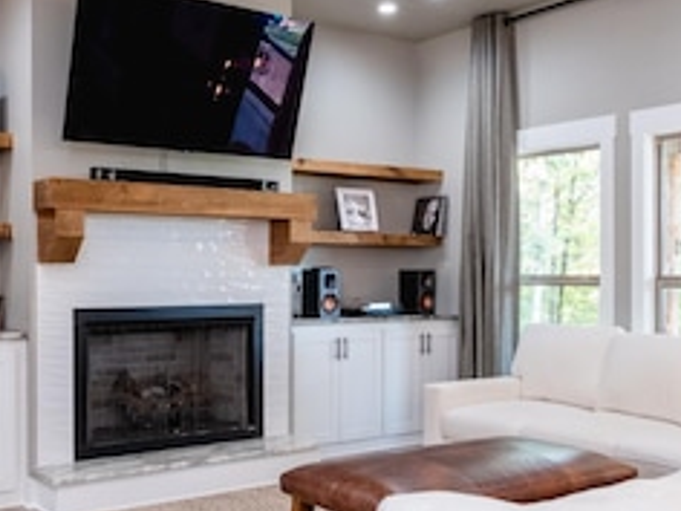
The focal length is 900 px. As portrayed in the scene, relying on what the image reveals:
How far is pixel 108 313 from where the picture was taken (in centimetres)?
468

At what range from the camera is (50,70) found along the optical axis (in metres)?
4.58

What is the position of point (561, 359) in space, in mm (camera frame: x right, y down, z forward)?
(1189, 566, 4900)

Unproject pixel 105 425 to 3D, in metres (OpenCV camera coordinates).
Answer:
(-1.26, 0.91, 4.76)

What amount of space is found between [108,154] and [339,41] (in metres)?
2.16

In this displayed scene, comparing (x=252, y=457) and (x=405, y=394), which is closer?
(x=252, y=457)

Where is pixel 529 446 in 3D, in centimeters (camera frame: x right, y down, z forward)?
(75, 76, 360)

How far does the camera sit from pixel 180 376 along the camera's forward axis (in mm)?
5062

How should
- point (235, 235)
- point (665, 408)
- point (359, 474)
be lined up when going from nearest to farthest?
point (359, 474), point (665, 408), point (235, 235)

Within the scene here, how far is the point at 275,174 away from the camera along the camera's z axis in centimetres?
546

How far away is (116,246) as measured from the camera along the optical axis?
15.6 ft

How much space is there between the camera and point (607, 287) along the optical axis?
5.35 m

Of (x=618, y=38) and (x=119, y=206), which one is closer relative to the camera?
(x=119, y=206)

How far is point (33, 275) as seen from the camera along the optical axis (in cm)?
448

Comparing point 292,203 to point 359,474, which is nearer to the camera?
point 359,474

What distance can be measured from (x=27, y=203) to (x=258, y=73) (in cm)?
148

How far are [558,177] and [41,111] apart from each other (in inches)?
125

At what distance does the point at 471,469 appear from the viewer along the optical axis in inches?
127

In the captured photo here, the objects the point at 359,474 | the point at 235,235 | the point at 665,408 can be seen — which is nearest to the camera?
the point at 359,474

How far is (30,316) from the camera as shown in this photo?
450 centimetres

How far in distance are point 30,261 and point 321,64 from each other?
2579 millimetres

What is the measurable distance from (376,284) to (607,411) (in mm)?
2287

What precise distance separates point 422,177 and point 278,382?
188 cm
